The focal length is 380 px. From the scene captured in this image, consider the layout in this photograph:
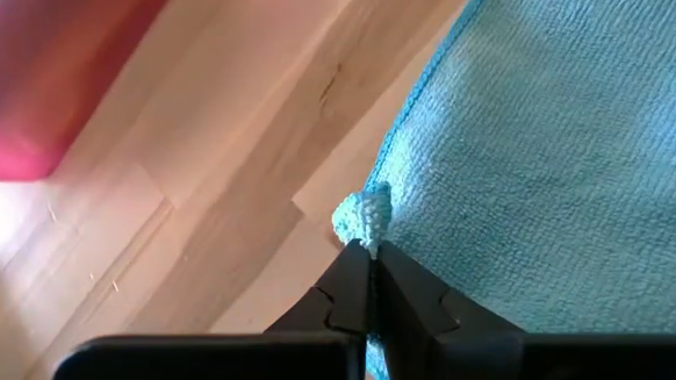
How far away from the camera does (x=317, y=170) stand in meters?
0.171

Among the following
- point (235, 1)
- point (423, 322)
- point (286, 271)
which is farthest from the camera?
point (235, 1)

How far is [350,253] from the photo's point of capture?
0.093m

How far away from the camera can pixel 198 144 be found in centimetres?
19.9

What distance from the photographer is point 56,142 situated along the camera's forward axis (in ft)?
0.706

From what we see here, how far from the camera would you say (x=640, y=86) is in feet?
0.415

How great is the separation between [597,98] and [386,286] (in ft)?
0.355

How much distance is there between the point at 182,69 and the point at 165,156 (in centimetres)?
4.9

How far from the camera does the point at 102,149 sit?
22.1cm

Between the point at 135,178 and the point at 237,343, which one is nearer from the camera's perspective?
the point at 237,343

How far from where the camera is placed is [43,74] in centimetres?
18.9

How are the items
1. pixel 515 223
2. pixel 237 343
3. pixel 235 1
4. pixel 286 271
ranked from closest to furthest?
pixel 237 343 → pixel 515 223 → pixel 286 271 → pixel 235 1

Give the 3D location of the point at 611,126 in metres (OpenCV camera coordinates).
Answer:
(0.095, -0.022, 0.129)

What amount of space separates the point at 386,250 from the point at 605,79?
0.104m

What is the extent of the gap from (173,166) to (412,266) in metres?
0.160

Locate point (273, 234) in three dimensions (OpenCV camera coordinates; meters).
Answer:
(-0.030, 0.021, 0.175)

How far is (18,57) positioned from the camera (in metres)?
0.179

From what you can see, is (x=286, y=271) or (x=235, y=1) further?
(x=235, y=1)

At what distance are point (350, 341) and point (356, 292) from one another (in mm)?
37

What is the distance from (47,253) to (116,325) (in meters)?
0.072

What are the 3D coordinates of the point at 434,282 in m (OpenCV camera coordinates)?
(0.020, 0.019, 0.077)

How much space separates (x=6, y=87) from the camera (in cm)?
18.4
